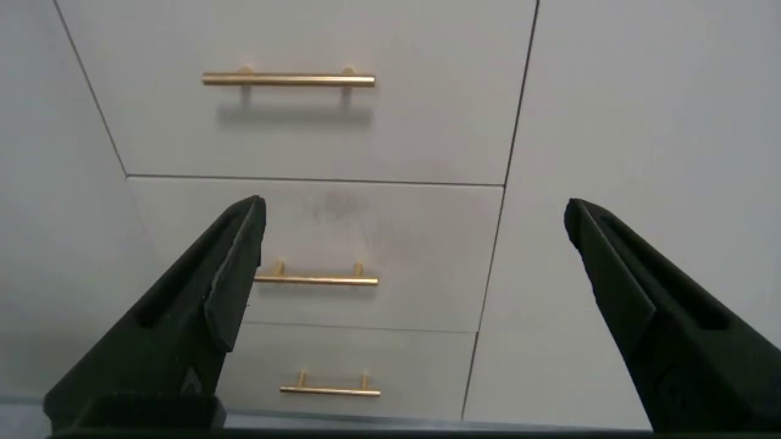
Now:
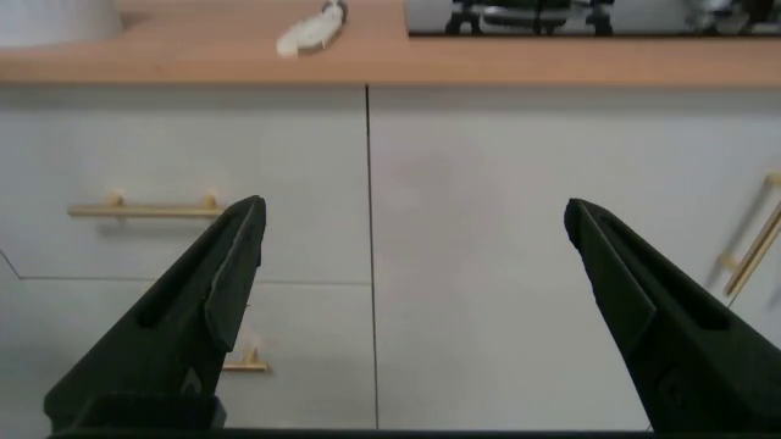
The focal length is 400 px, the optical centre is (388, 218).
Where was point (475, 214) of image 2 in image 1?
[617, 113]
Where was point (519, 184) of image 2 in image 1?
[671, 78]
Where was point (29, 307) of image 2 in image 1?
[128, 217]
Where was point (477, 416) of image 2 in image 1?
[565, 366]
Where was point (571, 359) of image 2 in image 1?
hidden
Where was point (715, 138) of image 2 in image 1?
out of view
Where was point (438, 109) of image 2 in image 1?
out of view
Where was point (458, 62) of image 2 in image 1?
out of view
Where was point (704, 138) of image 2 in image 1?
out of view
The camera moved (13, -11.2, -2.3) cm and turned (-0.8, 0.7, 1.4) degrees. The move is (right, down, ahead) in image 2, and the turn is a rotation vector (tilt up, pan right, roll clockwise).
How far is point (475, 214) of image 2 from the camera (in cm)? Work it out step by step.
In image 1: (617, 113)
Lens distortion: small
Corrected for the turn = (617, 113) rotated by (0.8, -0.7, -1.4) degrees = (609, 102)
Shift in x = 609 − 475 = 134 px
Pixels from centre = 609 − 388 = 221 px
Depth = (focal length × move right − pixels from centre × move ahead) ÷ shift = (400 × 13 − 221 × (-2.3)) ÷ 134 = (5200 − (-508.3)) ÷ 134 = 5708.3 ÷ 134 = 42.6 cm
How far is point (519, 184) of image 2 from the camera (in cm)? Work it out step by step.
In image 1: (671, 78)
Lens distortion: small
Corrected for the turn = (671, 78) rotated by (0.8, -0.7, -1.4) degrees = (662, 66)
Shift in x = 662 − 519 = 143 px
Pixels from centre = 662 − 388 = 274 px
Depth = (focal length × move right − pixels from centre × move ahead) ÷ shift = (400 × 13 − 274 × (-2.3)) ÷ 143 = (5200 − (-630.2)) ÷ 143 = 5830.2 ÷ 143 = 40.8 cm
